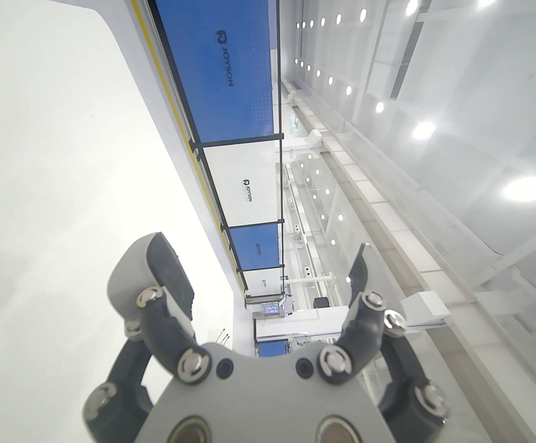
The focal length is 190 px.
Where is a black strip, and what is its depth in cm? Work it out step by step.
Location: (263, 137)
Edges: (192, 145), (284, 135)
Size in pixels = sqrt((284 - 192)**2 + (145 - 135)**2) = 93 px
Actual size ~ 97.2 cm
Depth = focal length * actual size / size in pixels = 190 * 97.2 / 93 = 198.6 cm
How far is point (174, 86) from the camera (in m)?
1.873
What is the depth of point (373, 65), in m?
3.650
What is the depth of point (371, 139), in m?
3.967
